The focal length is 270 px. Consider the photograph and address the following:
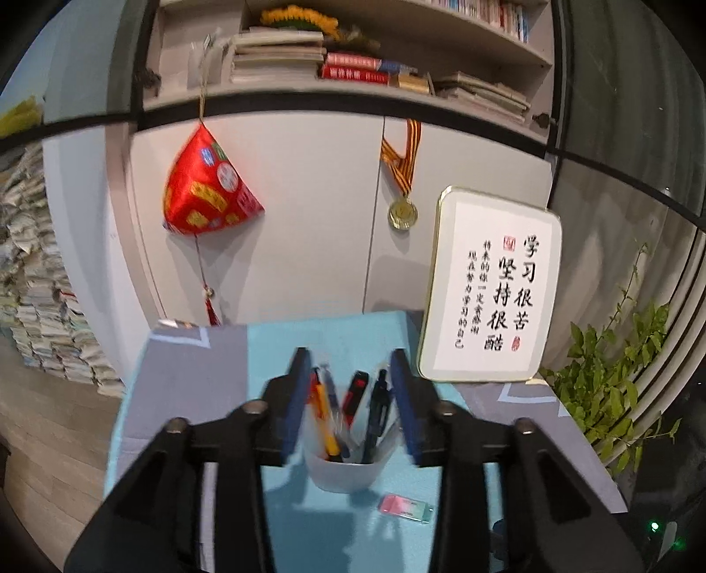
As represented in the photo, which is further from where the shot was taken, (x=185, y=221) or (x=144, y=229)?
(x=144, y=229)

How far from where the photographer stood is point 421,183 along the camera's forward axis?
1.754ft

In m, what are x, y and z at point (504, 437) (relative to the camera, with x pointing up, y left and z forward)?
(-0.044, -0.044, 0.061)

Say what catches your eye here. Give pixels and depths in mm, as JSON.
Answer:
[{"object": "framed calligraphy motto", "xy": [489, 291], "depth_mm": 304}, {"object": "medal", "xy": [403, 215], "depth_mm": 552}, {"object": "bookshelf", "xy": [353, 66], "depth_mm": 390}]

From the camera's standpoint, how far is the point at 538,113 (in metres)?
0.532

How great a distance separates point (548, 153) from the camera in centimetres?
55.8

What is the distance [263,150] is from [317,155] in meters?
0.102

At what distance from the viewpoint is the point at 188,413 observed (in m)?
0.242

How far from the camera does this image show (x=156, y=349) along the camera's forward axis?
0.309 metres

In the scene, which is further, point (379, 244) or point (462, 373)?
point (379, 244)

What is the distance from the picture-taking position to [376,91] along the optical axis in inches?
16.66

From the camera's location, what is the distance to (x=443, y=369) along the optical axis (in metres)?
0.318

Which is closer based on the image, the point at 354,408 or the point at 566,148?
the point at 354,408

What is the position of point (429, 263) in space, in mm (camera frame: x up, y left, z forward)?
(61, -185, 654)

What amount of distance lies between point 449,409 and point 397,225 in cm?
52.0

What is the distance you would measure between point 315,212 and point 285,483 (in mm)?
467

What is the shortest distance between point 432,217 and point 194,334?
0.529m

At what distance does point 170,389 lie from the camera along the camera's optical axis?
26.1cm
